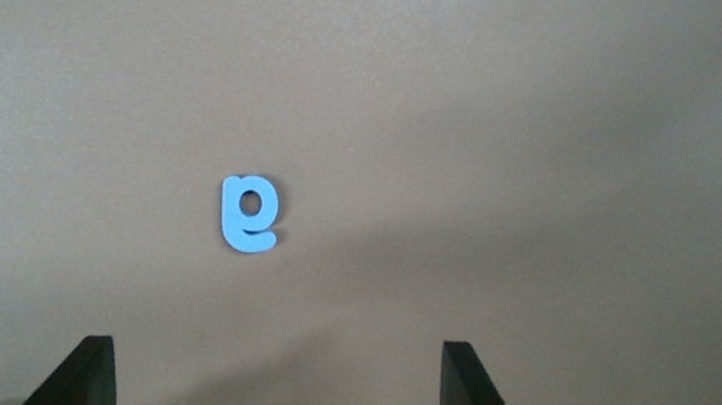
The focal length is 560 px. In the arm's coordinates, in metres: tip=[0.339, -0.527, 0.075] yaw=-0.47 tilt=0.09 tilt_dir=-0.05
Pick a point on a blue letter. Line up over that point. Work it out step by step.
Blue letter: pixel (247, 233)
Going straight down, the gripper lands at: (275, 288)
Error right in the image ≈ -0.012 m
Error up in the image ≈ 0.026 m
Image right, in the arm's axes = (cos(yaw), sin(yaw)) = (cos(-0.47), sin(-0.47)) = (0.892, -0.453)
Image up, in the arm's axes = (-sin(yaw), cos(yaw)) = (0.453, 0.892)
Move = error right · image right + error up · image up = -0.012 · (0.892, -0.453) + 0.026 · (0.453, 0.892) = (0.001, 0.029) m
New position = tip + move = (0.339, -0.527) + (0.001, 0.029) = (0.340, -0.498) m
Distance to move = √(0.001² + 0.029²) = 0.029 m
Lined up already (within 0.02 m)? 0.029 ≥ 0.02, so no
